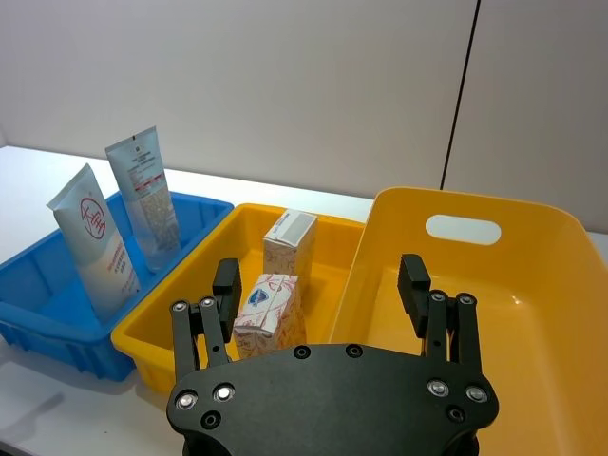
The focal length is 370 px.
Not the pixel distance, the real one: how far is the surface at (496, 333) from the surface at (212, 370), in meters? 0.365
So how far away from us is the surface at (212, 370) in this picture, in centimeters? 11.7
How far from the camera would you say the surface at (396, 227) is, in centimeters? 42.9
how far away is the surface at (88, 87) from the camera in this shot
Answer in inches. 26.4
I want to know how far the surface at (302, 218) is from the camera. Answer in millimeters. 364
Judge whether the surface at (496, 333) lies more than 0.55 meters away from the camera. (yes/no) No.
